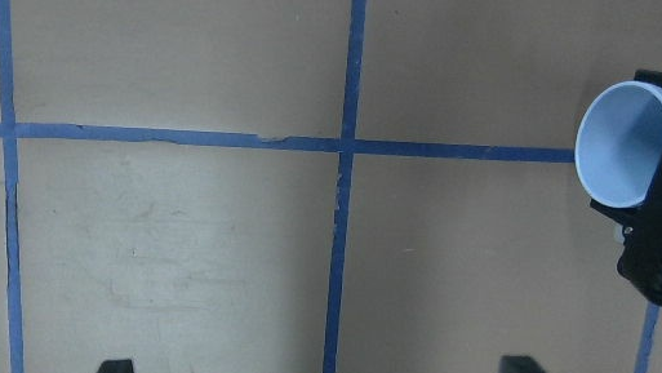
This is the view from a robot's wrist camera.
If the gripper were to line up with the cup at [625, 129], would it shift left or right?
Right
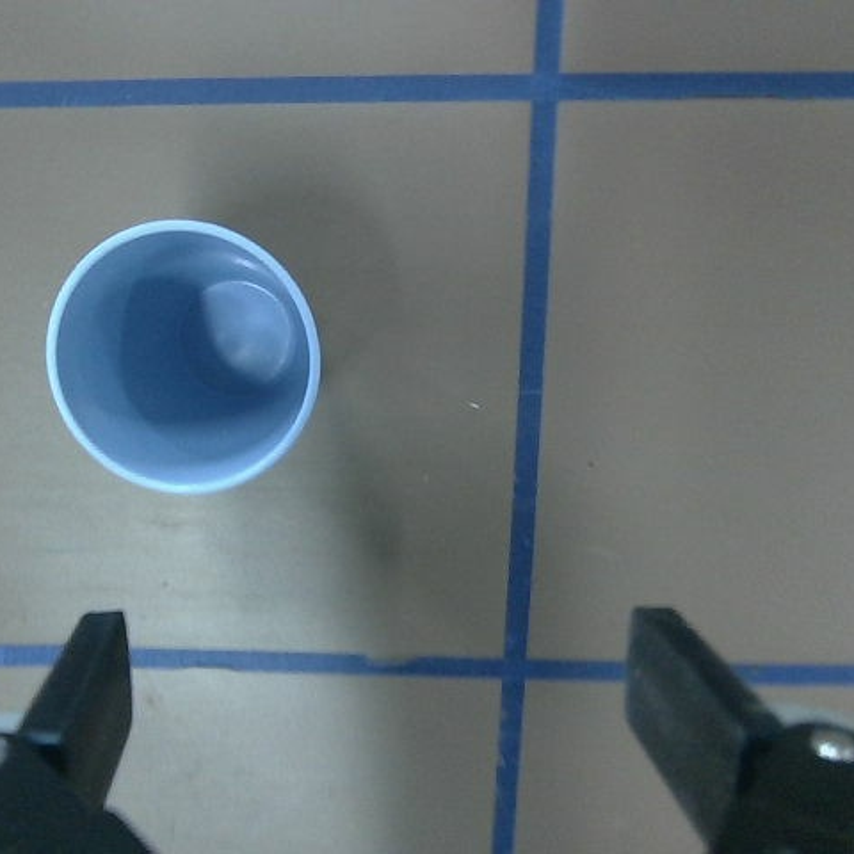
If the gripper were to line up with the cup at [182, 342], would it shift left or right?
Left
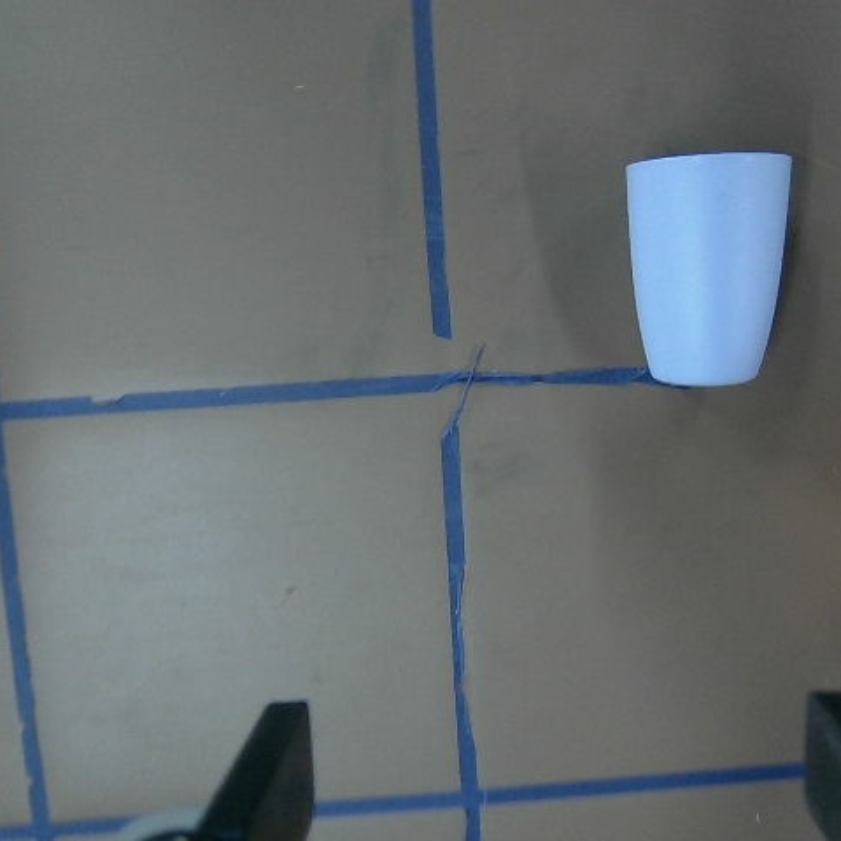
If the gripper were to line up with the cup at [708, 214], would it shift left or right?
Right
